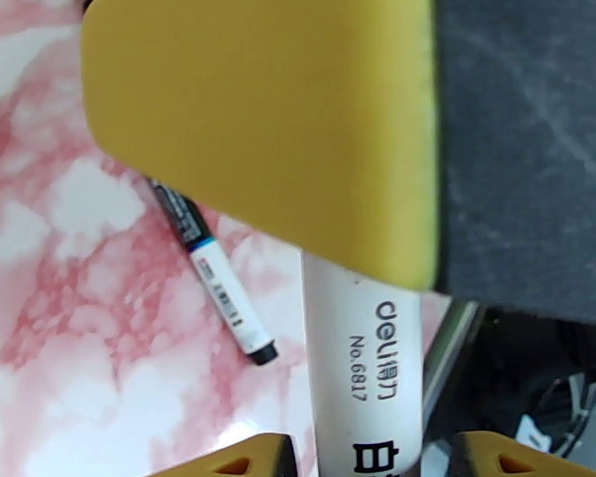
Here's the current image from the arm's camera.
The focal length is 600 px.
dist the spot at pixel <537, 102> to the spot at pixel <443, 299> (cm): 37
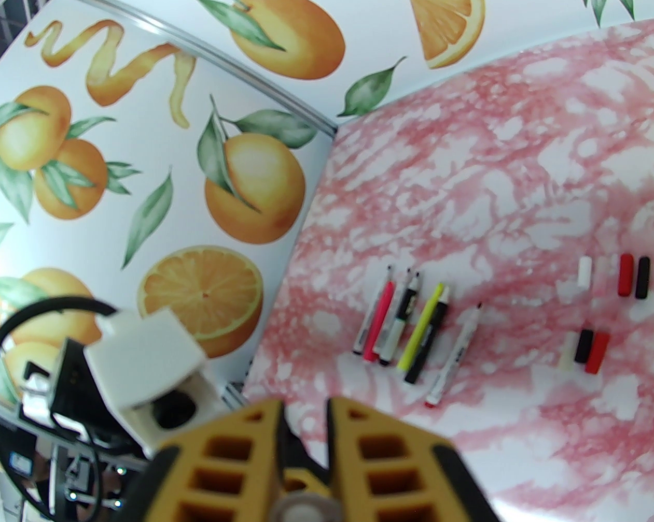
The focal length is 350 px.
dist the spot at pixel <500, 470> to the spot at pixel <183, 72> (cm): 96
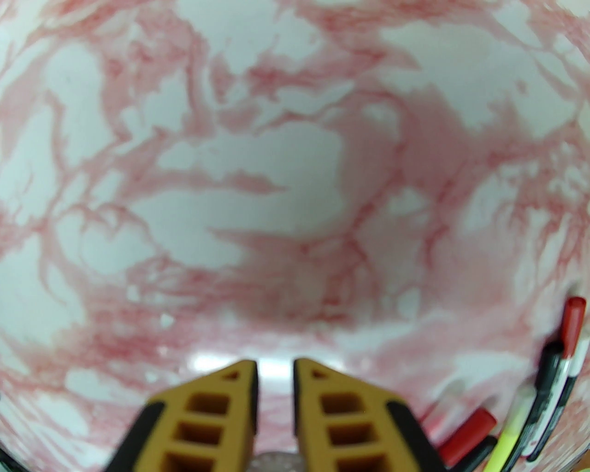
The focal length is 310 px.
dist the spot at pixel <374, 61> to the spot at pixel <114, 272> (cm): 15
